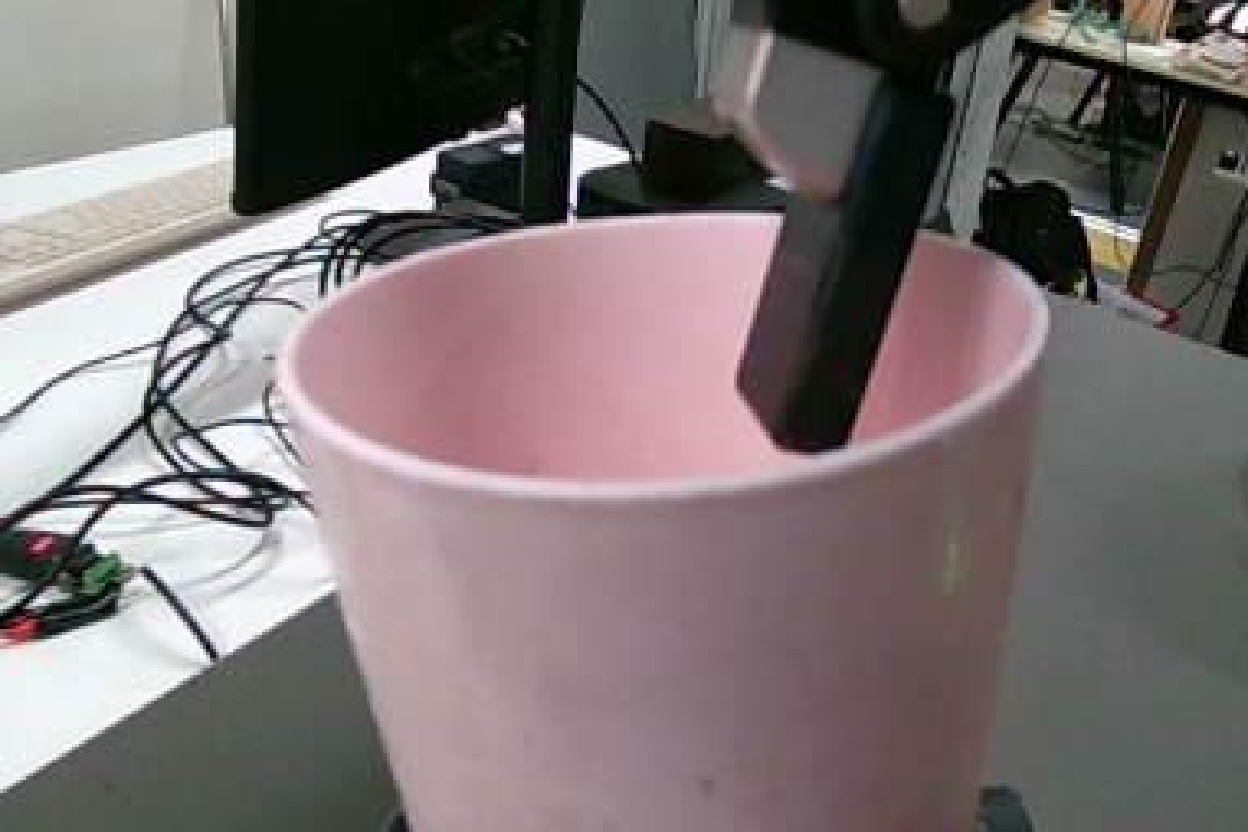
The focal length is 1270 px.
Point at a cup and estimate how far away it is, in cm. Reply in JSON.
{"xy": [692, 676], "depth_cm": 9.5}
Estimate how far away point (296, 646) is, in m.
0.694
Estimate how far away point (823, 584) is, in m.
0.094
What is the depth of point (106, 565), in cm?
72.4
